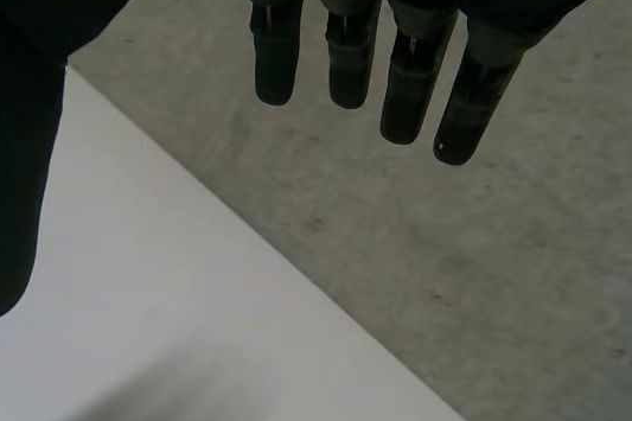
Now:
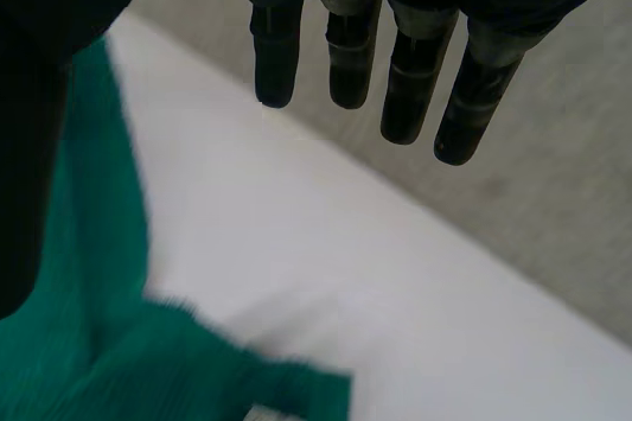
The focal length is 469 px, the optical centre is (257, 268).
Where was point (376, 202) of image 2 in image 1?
[215, 224]
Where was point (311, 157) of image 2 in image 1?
[160, 175]
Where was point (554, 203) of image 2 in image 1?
[358, 241]
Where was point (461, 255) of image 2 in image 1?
[282, 278]
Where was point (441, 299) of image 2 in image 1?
[256, 314]
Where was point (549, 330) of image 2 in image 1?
[343, 345]
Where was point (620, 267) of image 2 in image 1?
[400, 297]
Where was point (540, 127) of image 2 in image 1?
[351, 178]
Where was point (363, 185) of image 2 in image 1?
[206, 207]
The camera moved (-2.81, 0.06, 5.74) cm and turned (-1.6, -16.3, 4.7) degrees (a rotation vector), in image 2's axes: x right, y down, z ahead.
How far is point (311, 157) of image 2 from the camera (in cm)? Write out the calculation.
Same point in image 1: (160, 175)
Lens distortion: small
With the camera's turn undone = (160, 175) rotated by (1.6, 16.3, -4.7) degrees = (287, 166)
Shift in x = 287 - 311 = -24 px
Pixels from centre = 287 - 257 = 30 px
Depth = (focal length * move right - pixels from centre * move ahead) / shift = (469 * (-2.81) - 30 * 5.74) / (-24) = (-1317.89 - 172.2) / (-24) = -1490.09 / (-24) = 62.1 cm
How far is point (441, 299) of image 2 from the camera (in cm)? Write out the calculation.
Same point in image 1: (256, 314)
Lens distortion: small
With the camera's turn undone = (256, 314) rotated by (1.6, 16.3, -4.7) degrees = (396, 297)
Shift in x = 396 - 441 = -45 px
Pixels from centre = 396 - 257 = 139 px
Depth = (focal length * move right - pixels from centre * move ahead) / shift = (469 * (-2.81) - 139 * 5.74) / (-45) = (-1317.89 - 797.86) / (-45) = -2115.75 / (-45) = 47.0 cm
